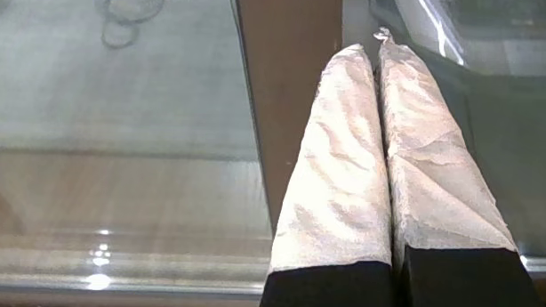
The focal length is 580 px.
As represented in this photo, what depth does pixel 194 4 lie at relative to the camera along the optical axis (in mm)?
544

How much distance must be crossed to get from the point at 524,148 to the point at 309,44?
390 mm

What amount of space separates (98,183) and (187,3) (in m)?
0.38

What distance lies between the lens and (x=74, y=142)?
2.495 ft

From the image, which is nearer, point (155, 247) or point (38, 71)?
point (38, 71)

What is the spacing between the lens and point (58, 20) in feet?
1.91

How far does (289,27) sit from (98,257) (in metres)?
0.74

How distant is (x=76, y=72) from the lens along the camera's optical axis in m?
0.65

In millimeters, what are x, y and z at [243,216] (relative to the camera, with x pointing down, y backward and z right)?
(95, -907, -44)

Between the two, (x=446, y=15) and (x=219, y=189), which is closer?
(x=446, y=15)

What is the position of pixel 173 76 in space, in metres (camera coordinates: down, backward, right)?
(-0.086, -0.644, -0.108)

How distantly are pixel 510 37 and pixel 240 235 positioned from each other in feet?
1.80

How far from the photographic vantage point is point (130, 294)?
1134 mm

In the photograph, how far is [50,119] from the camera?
726 mm

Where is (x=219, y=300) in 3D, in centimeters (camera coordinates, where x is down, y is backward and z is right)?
(25.1, -104.3, -9.1)

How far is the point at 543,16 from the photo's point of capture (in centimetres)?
53.6

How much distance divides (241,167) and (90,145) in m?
0.20

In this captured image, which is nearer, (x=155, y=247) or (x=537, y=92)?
(x=537, y=92)

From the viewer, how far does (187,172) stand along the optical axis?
0.80 metres

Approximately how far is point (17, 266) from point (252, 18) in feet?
2.95

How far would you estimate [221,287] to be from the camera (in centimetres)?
104.5
